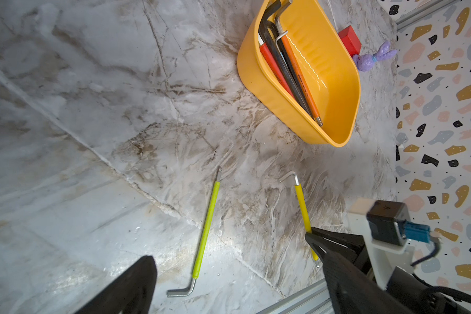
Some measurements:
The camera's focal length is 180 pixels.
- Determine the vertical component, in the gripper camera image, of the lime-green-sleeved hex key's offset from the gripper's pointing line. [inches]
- down 5.8 in
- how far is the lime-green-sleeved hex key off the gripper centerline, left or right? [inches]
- left 3.1 in
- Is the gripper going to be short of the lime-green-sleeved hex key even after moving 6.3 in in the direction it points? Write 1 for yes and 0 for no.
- 0
